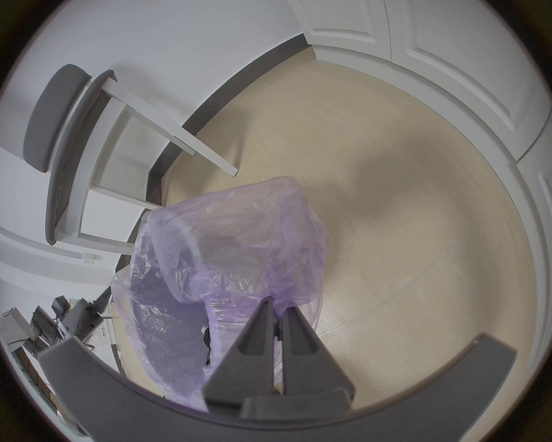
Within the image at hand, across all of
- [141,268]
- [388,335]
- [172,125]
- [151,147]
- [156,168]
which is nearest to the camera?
[141,268]

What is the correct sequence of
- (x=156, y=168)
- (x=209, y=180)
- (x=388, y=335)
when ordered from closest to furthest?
(x=388, y=335) < (x=209, y=180) < (x=156, y=168)

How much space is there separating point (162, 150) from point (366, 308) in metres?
1.067

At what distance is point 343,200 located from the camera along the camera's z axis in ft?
0.970

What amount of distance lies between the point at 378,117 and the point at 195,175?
2.235 feet

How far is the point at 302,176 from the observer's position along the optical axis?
0.351 meters

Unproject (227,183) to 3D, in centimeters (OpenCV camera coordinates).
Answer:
(-15.6, -12.3, 46.6)

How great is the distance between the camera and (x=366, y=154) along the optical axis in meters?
0.290

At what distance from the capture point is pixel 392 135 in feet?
0.878

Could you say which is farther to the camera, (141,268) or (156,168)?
(156,168)

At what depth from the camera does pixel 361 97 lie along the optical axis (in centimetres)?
32.2

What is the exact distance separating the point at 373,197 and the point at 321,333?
29.4 cm

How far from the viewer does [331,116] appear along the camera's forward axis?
35.4cm

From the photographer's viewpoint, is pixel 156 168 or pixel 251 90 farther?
pixel 156 168

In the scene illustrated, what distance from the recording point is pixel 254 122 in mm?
491

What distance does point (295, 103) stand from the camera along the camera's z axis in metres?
0.425

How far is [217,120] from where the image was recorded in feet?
2.072

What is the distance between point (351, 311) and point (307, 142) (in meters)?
0.410

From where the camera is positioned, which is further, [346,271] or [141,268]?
[346,271]

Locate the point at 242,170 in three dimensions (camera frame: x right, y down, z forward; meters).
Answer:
(-0.104, -0.160, 0.450)

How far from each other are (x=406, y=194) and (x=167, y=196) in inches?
37.41

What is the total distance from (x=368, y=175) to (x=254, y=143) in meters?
0.359

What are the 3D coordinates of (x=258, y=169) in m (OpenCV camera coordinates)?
(-0.048, -0.150, 0.419)
